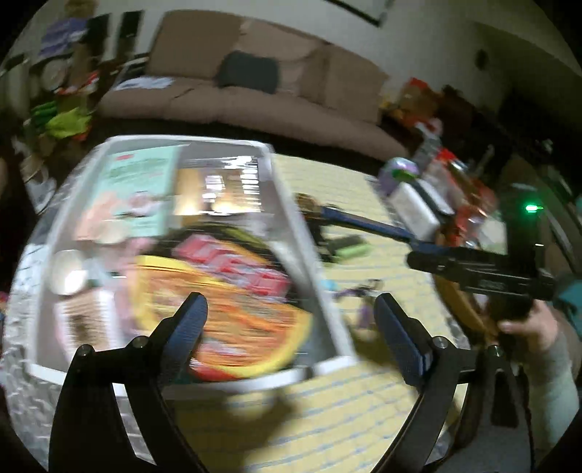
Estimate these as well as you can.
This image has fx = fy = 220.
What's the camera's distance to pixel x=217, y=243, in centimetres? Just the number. 22.6
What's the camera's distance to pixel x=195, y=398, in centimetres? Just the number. 12.3
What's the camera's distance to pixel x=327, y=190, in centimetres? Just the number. 57.6
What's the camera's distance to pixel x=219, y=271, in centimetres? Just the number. 20.5
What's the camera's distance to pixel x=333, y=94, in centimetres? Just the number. 136.7
